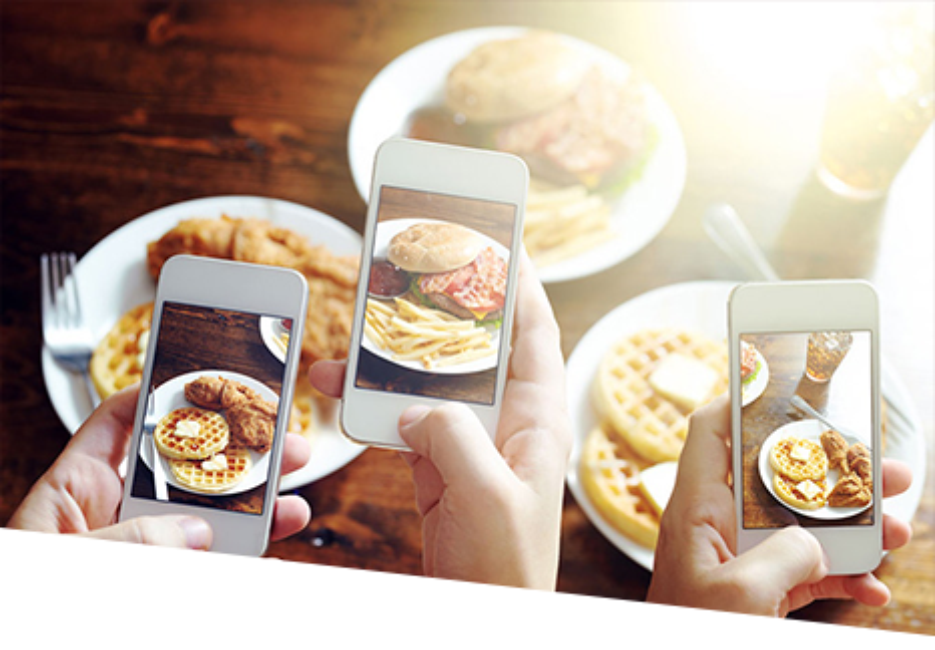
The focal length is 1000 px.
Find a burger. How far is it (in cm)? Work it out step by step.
Location: (552, 109)
Edges: (454, 67), (649, 151)
Apparent size = √((649 - 454)² + (151 - 67)²) = 212 px
Actual size ≈ 16.8 cm
Distance from the camera = focal length · actual size / apparent size = 1000 · 16.8 / 212 = 79.2 cm
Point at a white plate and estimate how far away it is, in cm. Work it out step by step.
Location: (428, 91)
Edges: (372, 83), (677, 203)
Apparent size = √((677 - 372)² + (203 - 83)²) = 328 px
Actual size ≈ 25.8 cm
Distance from the camera = focal length · actual size / apparent size = 1000 · 25.8 / 328 = 78.7 cm
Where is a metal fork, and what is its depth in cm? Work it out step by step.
Location: (65, 317)
Edges: (51, 255), (93, 406)
Apparent size = √((93 - 51)² + (406 - 255)²) = 157 px
Actual size ≈ 11.3 cm
Distance from the camera = focal length · actual size / apparent size = 1000 · 11.3 / 157 = 72.0 cm
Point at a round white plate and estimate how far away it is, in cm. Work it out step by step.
Location: (707, 321)
Edges: (570, 358), (923, 446)
Apparent size = √((923 - 570)² + (446 - 358)²) = 364 px
Actual size ≈ 26.4 cm
Distance from the camera = focal length · actual size / apparent size = 1000 · 26.4 / 364 = 72.5 cm
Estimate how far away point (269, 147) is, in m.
0.799
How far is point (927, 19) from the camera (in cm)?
70.1
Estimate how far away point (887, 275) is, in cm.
73.2
